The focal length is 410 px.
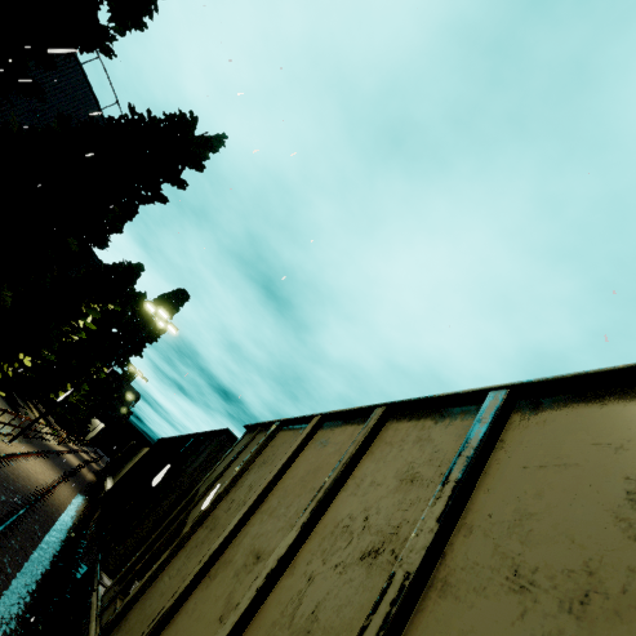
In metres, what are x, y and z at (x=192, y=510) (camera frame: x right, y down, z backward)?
(-1.62, 2.50, -5.22)

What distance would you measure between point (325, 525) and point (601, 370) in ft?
6.05

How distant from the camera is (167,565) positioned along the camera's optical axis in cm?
424

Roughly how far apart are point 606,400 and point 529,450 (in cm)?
40

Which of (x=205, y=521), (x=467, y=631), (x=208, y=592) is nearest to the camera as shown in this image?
(x=467, y=631)

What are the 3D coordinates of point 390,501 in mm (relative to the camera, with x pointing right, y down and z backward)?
(419, 1078, -2390)

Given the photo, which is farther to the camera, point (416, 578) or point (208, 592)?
point (208, 592)

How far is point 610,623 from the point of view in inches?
46.7

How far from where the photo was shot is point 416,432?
279 centimetres

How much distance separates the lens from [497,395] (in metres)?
2.32

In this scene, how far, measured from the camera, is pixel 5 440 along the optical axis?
1975 cm

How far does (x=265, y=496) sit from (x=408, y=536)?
2044mm

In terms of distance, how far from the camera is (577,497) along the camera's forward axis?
158 cm

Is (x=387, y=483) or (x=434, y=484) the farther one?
(x=387, y=483)

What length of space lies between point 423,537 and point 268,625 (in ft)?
3.73

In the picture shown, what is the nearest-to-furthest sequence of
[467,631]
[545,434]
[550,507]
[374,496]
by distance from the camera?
[467,631] → [550,507] → [545,434] → [374,496]

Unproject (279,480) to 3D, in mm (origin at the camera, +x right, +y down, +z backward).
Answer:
(-371, 1561, -3873)

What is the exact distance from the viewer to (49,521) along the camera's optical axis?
13.7 meters

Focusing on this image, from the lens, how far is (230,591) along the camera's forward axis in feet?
9.45

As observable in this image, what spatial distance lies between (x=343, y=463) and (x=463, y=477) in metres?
1.19

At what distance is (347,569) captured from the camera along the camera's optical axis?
2.18 meters

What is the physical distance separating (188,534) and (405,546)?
338cm
